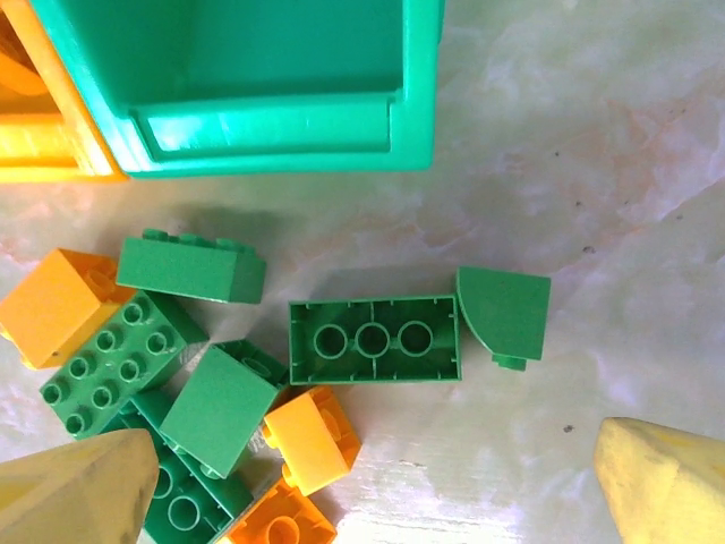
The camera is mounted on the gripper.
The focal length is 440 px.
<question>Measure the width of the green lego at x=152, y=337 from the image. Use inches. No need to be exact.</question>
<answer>Maybe 1 inch.</answer>
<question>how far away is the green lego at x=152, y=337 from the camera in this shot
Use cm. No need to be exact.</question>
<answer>I'd estimate 18 centimeters.</answer>
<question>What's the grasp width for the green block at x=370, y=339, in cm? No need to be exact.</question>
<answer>3 centimeters or so.</answer>
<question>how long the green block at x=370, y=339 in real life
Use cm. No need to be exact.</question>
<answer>Looks like 6 centimeters.</answer>
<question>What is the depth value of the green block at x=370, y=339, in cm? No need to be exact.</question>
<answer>Its depth is about 17 centimeters.</answer>
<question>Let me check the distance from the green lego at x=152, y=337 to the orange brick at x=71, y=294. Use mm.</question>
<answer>Looks like 35 millimeters.</answer>
